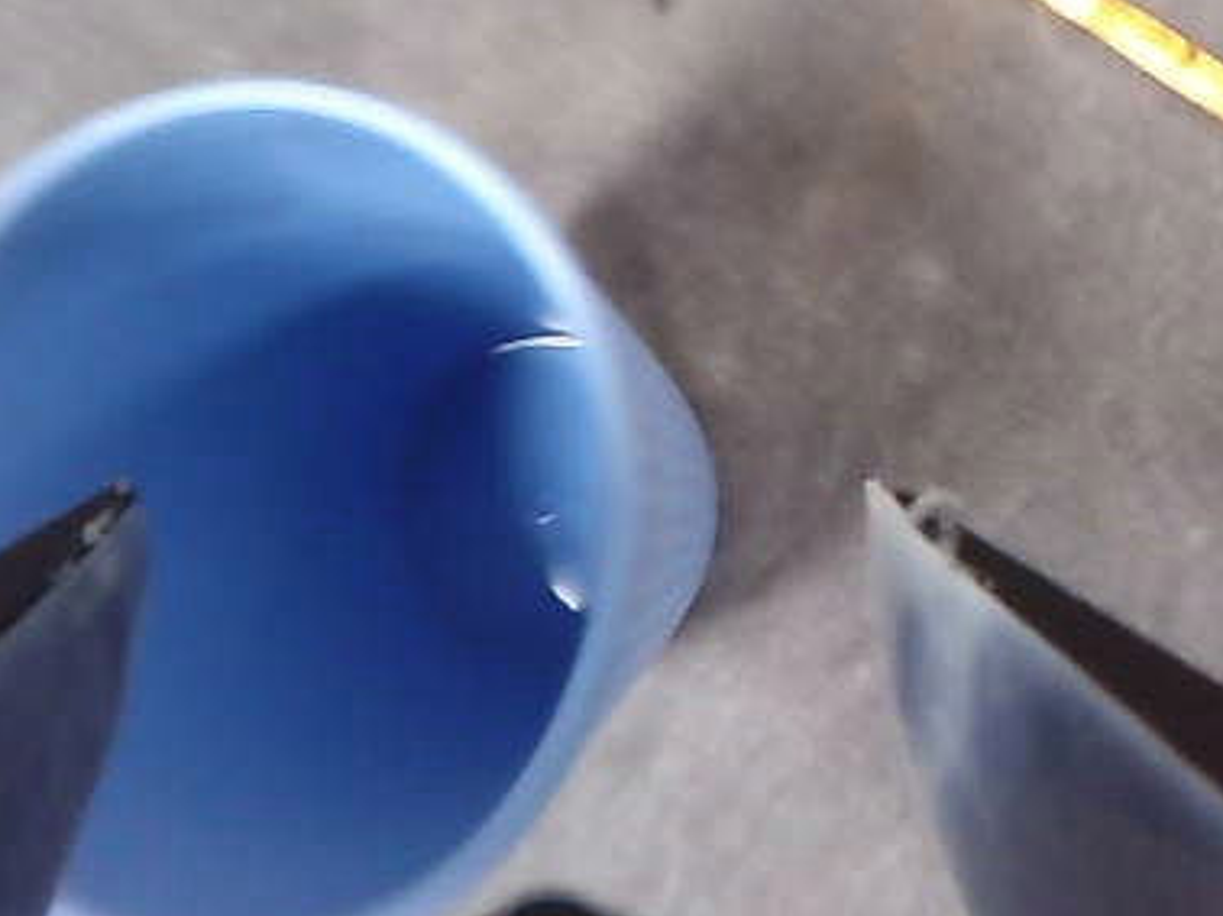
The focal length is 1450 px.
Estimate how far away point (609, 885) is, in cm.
22.3
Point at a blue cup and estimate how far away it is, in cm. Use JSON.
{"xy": [273, 305], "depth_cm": 19.2}
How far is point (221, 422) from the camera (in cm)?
19.6
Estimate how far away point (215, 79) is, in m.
0.269
